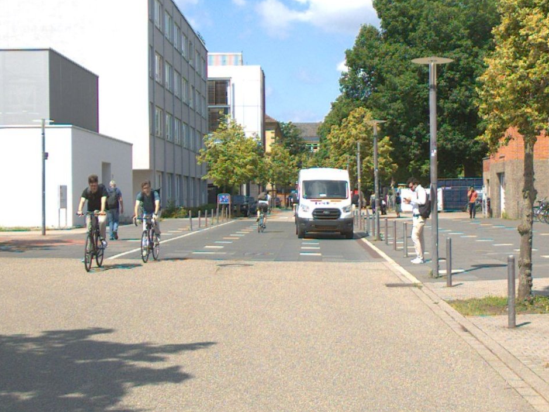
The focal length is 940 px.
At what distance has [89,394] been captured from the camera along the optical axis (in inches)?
284

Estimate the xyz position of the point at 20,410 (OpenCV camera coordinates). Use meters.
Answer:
(-1.77, 1.35, 6.66)

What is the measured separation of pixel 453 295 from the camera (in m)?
13.9

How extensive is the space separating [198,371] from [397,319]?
3960mm

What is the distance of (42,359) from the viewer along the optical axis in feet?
28.7

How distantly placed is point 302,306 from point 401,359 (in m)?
4.05

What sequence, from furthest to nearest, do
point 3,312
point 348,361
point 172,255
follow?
point 172,255
point 3,312
point 348,361

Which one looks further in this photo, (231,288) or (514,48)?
(231,288)

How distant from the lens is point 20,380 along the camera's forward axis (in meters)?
7.67

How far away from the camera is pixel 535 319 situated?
1113 centimetres

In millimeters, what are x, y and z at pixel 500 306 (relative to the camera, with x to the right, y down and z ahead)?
(3070, 1296, 12757)

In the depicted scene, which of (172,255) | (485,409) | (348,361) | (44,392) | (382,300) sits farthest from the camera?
(172,255)

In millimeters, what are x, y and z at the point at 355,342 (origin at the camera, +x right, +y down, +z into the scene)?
(826, 1326, 9644)

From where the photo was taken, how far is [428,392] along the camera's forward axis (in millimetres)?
7340

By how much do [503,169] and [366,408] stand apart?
47.8m

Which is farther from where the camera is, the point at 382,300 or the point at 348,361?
the point at 382,300

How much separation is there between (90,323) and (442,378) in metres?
4.69

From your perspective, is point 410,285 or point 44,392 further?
point 410,285

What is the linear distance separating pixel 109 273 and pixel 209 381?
10307 millimetres

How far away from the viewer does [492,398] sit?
7071 millimetres

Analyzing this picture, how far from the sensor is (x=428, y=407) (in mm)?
6864

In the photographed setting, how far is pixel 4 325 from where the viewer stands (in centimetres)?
1066

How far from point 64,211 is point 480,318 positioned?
33968 mm
